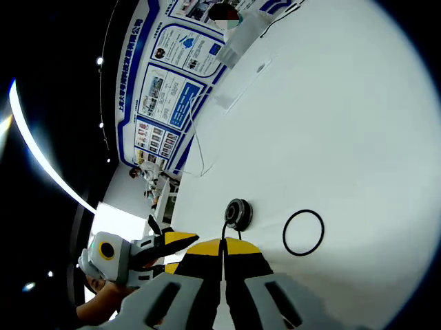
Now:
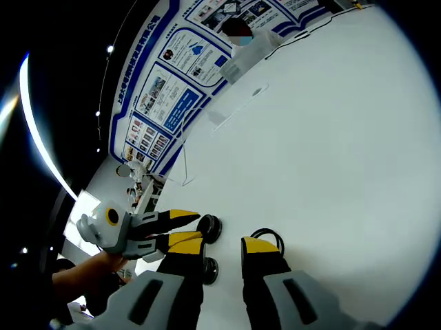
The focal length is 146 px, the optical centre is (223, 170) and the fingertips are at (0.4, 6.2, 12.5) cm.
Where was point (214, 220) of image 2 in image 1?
[243, 204]
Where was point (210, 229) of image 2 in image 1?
[240, 215]
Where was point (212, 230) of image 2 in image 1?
[243, 216]
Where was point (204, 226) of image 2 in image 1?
[233, 213]
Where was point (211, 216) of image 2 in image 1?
[240, 200]
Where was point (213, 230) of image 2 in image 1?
[244, 215]
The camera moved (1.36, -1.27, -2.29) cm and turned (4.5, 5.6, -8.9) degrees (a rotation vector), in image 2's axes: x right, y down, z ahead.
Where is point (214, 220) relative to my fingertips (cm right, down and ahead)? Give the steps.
Same point in image 1: (243, 204)
Lens distortion: small
With the camera's turn undone = (243, 204) rotated by (-4.5, -5.6, 8.9) degrees = (222, 218)
Parallax in x = 222 - 214 = 8 px, too small to triangulate
Depth ≈ 19.7 cm
Right of the camera ≈ -1.3 cm
Down from the camera ≈ 7.2 cm
Offset = (right, down, depth) - fingertips = (-1.3, 7.2, 19.7) - (0.4, 6.2, 12.5) = (-1.7, 1.0, 7.2) cm
Between the fingers? no
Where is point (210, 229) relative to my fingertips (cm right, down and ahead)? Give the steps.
Same point in image 1: (240, 215)
Lens distortion: small
With the camera's turn undone = (240, 215) rotated by (-4.5, -5.6, 8.9) degrees = (218, 229)
Parallax in x = 218 - 210 = 8 px, too small to triangulate
Depth ≈ 18.9 cm
Right of the camera ≈ -1.8 cm
Down from the camera ≈ 8.2 cm
Offset = (right, down, depth) - fingertips = (-1.8, 8.2, 18.9) - (0.4, 6.2, 12.5) = (-2.2, 2.0, 6.4) cm
Between the fingers? no
